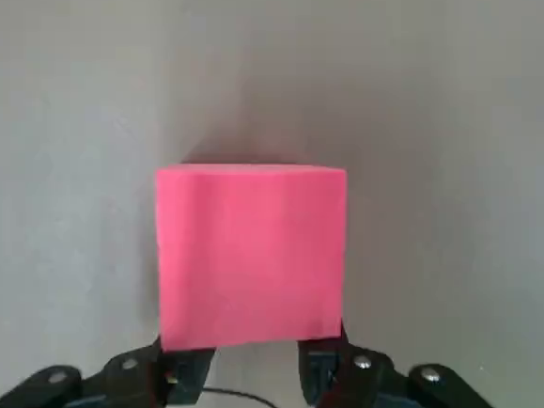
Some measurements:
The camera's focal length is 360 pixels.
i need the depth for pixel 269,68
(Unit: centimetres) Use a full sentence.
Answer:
From the viewpoint of this photo, pixel 269,68 is 17.0 cm away.
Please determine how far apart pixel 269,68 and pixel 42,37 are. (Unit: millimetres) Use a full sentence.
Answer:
The real-world distance between pixel 269,68 and pixel 42,37 is approximately 97 mm.
